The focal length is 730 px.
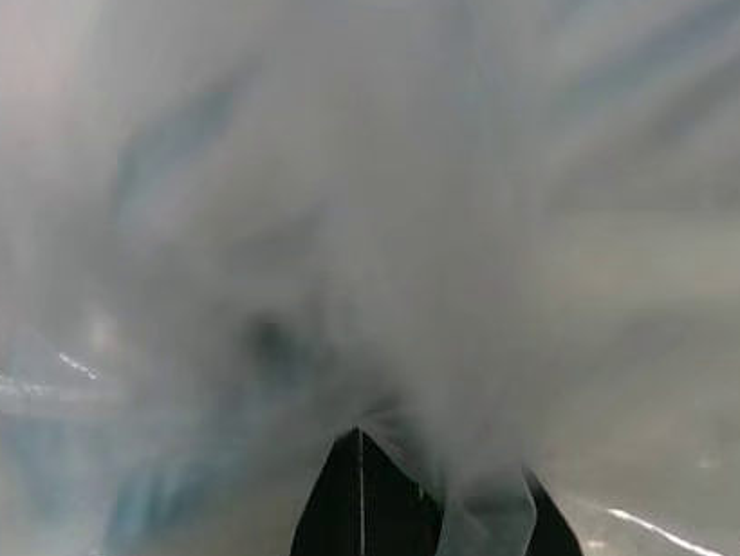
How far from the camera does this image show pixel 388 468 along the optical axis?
0.270 feet

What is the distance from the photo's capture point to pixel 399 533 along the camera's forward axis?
0.074 meters

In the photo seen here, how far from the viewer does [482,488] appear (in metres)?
0.085

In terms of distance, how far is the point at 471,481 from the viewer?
0.288ft

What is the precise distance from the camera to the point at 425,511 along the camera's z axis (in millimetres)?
78

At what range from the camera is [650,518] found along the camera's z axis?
10.6 cm

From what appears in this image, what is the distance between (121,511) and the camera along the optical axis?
0.344 ft

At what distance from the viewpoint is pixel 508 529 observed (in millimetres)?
74

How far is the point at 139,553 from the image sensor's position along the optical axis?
104mm
